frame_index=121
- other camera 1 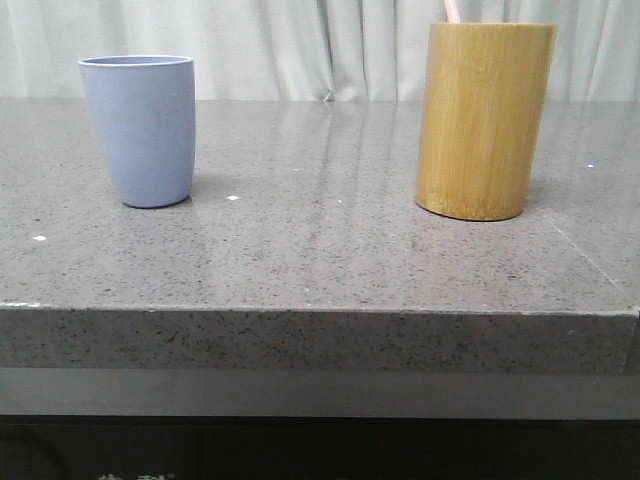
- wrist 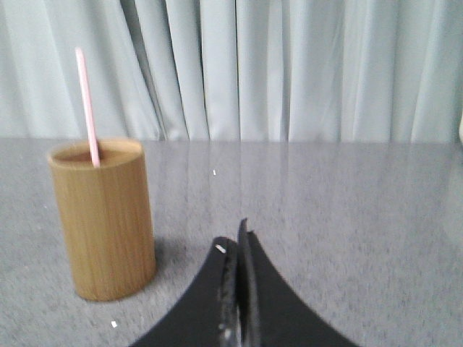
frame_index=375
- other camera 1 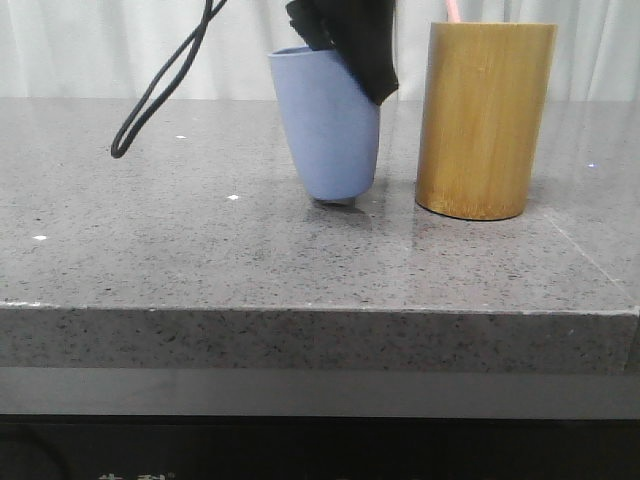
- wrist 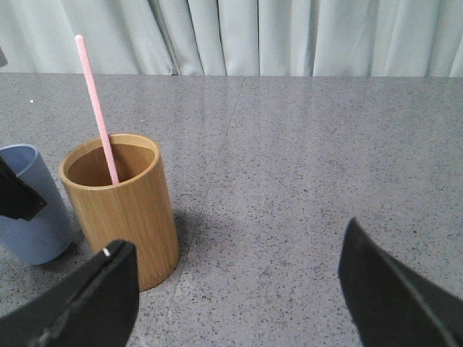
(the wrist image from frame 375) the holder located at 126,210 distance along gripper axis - 15 cm
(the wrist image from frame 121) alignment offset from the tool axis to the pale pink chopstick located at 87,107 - left by 14 cm, then up by 0 cm
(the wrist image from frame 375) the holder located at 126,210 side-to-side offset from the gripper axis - left by 9 cm
